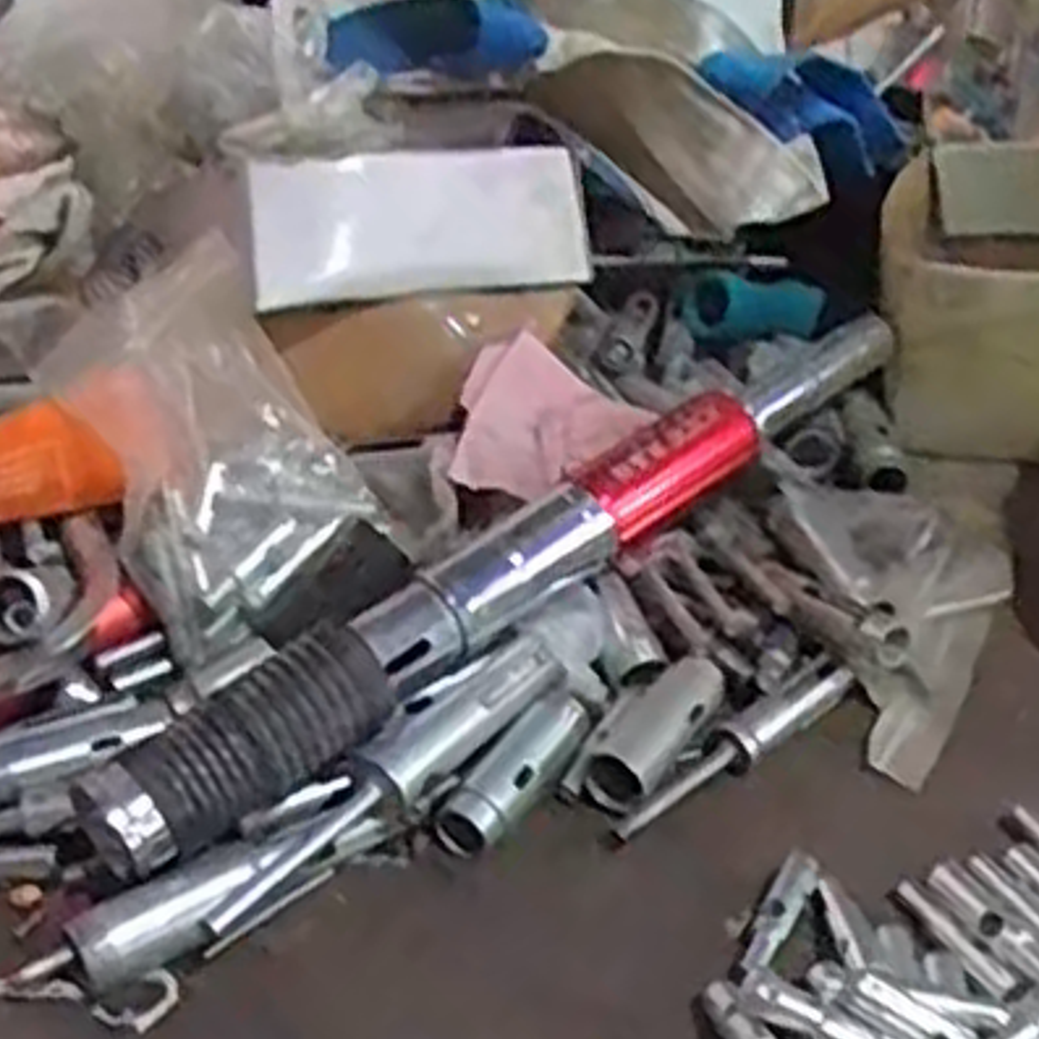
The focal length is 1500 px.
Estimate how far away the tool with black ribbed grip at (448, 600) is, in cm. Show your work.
Edge pixels: (93, 845), (891, 329)
Actual size ≈ 36.1 cm
Size in the image = √((891 - 93)² + (845 - 329)²) = 950 px
Depth = focal length · actual size / size in the image = 1500 · 36.1 / 950 = 57.0 cm
